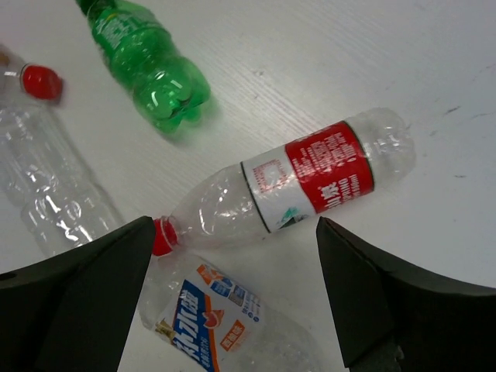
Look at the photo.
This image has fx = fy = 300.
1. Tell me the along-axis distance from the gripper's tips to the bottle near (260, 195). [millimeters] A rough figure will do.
60 mm.
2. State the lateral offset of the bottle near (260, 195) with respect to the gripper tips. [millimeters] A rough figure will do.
Right 15 mm.
